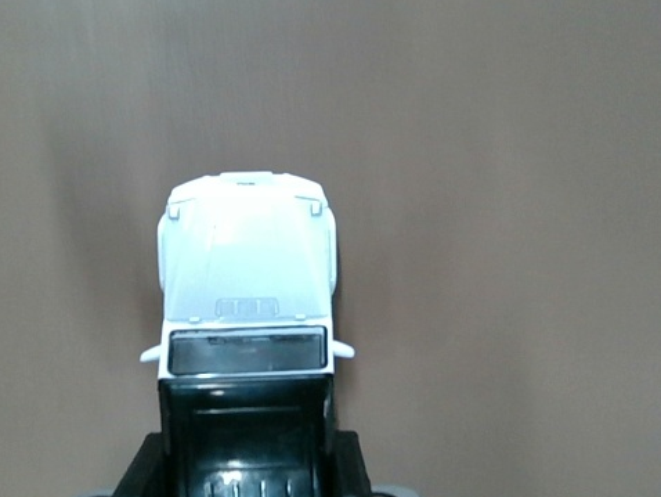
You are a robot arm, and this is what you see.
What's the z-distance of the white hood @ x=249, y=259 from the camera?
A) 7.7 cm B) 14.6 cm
B)
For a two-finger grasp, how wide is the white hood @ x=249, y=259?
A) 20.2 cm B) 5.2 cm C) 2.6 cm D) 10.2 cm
B)
